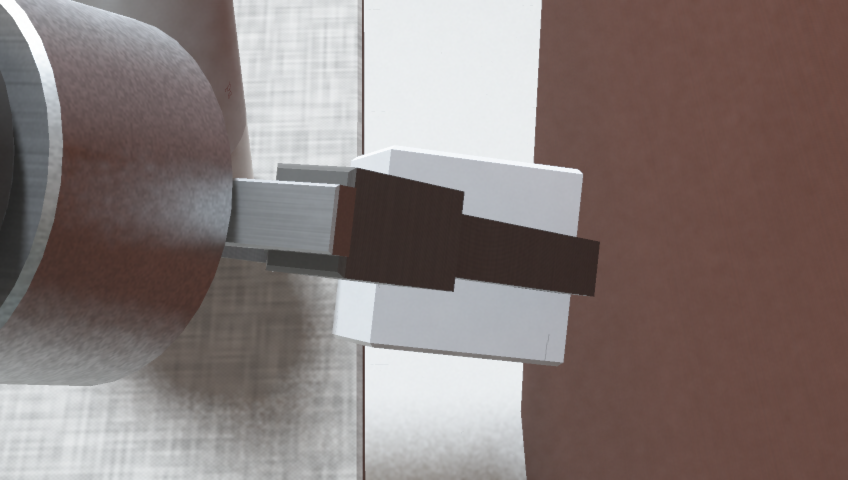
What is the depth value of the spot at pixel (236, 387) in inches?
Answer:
approx. 22.7 in
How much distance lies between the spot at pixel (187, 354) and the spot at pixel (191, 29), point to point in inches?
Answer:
approx. 4.7 in
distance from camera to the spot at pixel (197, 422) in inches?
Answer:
approx. 22.3 in
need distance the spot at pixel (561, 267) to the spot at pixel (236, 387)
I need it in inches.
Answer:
approx. 8.9 in
